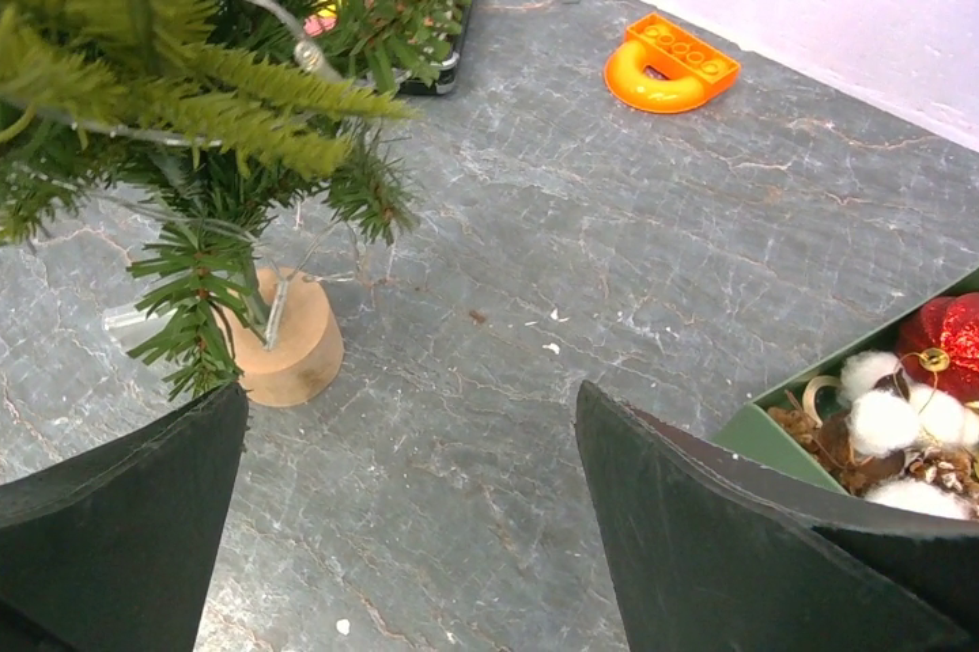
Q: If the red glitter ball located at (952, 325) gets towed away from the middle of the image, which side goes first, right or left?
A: Right
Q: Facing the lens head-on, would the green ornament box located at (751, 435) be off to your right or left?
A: Left
